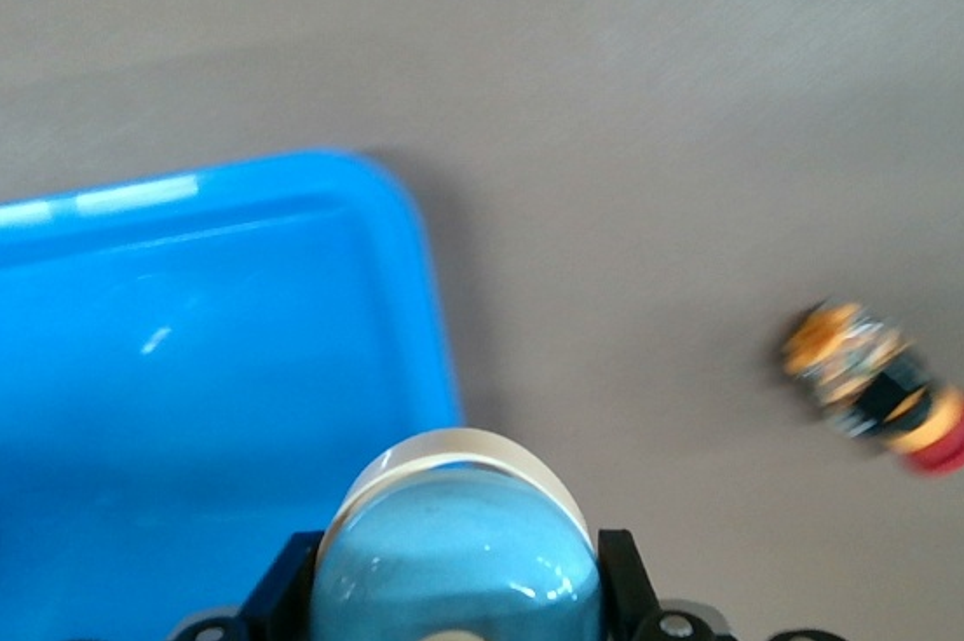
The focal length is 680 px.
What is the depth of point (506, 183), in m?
0.269
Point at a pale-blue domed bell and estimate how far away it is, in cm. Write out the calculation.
Pixel: (457, 589)
Opposite edges: (314, 578), (600, 578)
Span in the image = 600 - 314 = 286 px
True span ≈ 5.4 cm
Depth = focal length · true span / span in the image = 680 · 5.4 / 286 = 12.8 cm
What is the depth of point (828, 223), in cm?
27.5
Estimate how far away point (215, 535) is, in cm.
30.6
